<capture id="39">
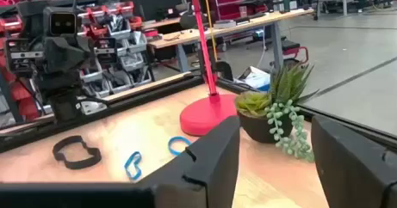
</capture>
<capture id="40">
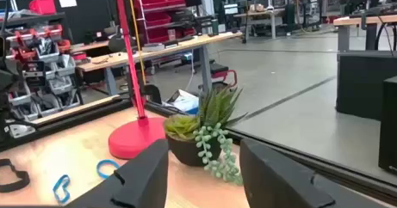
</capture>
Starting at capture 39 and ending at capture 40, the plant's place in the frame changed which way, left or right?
Left
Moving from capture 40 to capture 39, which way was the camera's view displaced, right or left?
Left
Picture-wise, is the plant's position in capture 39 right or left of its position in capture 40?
Right
